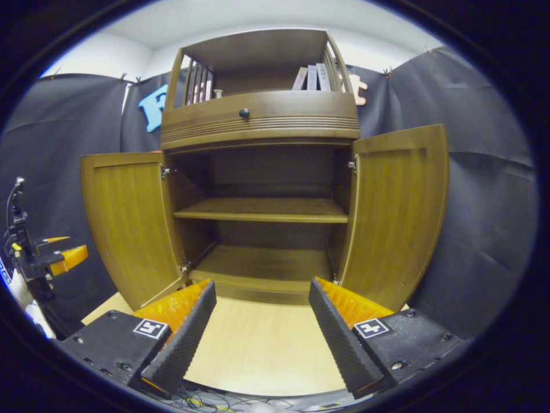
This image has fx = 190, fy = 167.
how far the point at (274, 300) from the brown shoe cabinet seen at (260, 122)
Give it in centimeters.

Approx. 65.5 cm

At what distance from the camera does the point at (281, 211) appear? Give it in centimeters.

Approx. 54.8 cm

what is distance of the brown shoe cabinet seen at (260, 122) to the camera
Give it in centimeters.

Approx. 41.6 cm

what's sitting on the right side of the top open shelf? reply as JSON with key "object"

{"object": "a few books"}

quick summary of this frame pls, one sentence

A wrist or hand-held gripper camera faces a brown wooden cabinet with both lower doors open and empty shelves inside, a drawer above them, books on the top shelf, and dark sheets hung around it.

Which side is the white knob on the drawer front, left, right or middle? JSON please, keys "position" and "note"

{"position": "middle", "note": "the knob is black, not white"}

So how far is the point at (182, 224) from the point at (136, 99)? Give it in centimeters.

Approx. 91.2 cm

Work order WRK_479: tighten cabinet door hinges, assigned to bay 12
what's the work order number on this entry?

WRK_479

